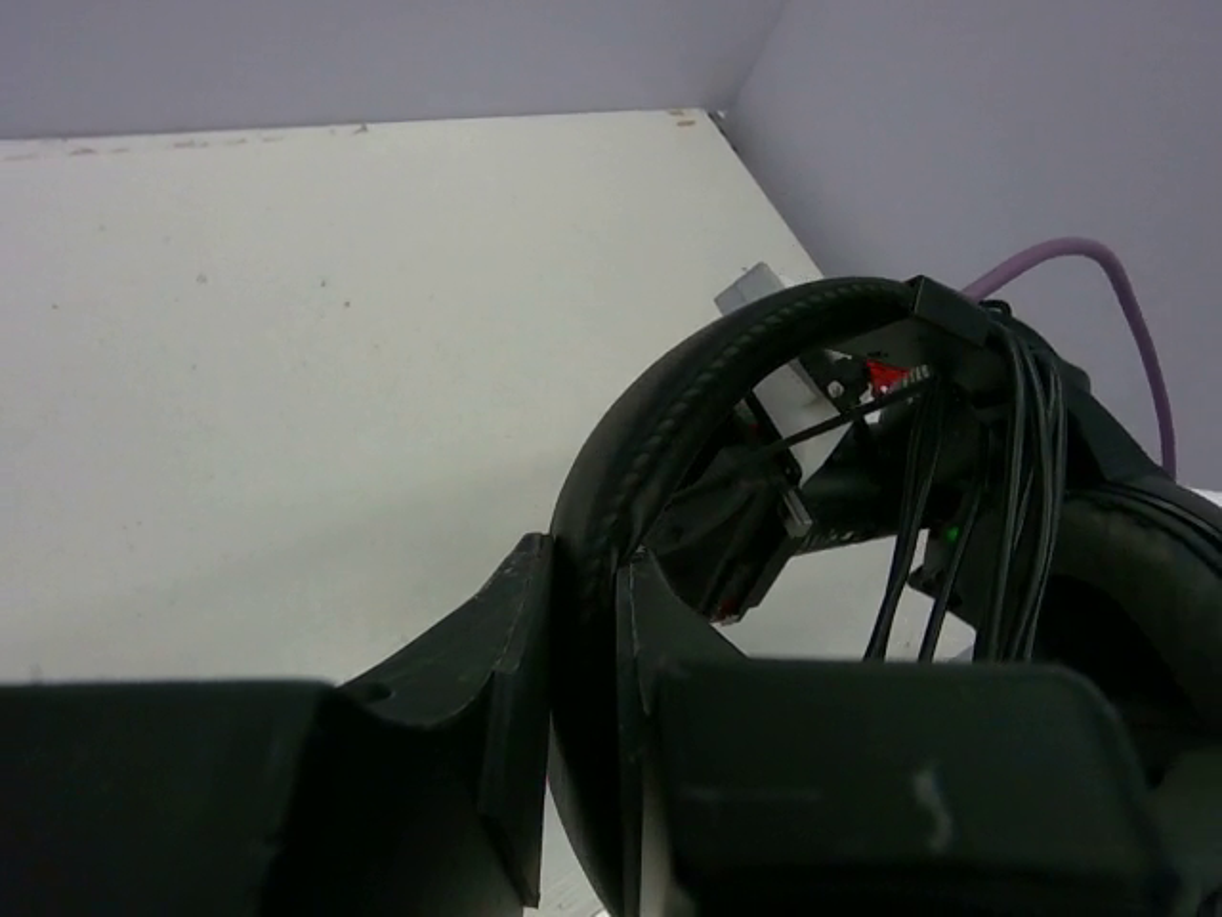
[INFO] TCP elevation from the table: 382 millimetres.
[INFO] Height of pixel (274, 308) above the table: 0 millimetres.
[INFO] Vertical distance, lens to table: 513 millimetres.
